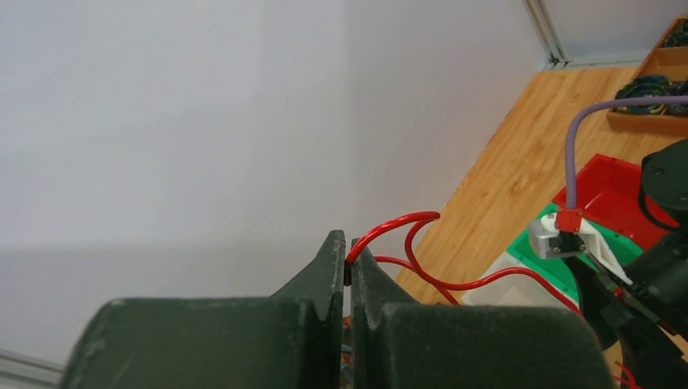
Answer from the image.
The depth of pixel (196,126) is 0.579 m.
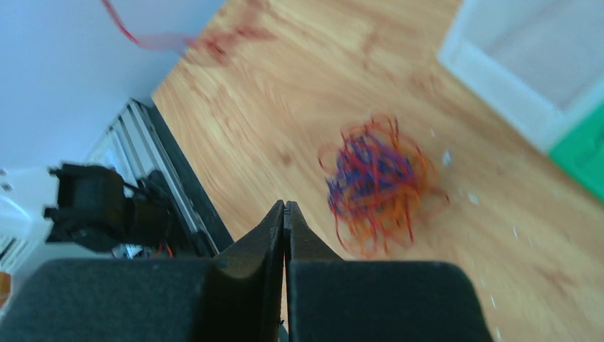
The depth of pixel (62,197) is 0.306 m.
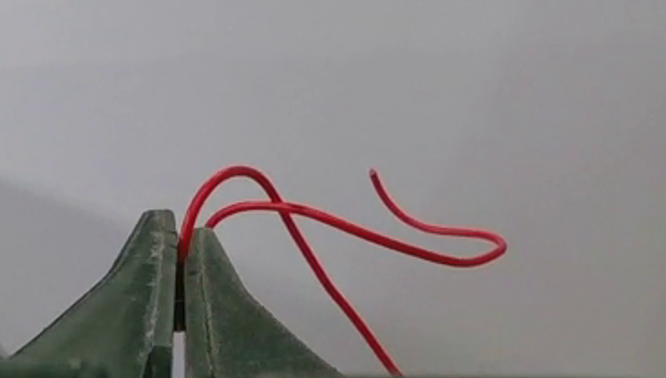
The depth of pixel (346,293) is 0.756 m.
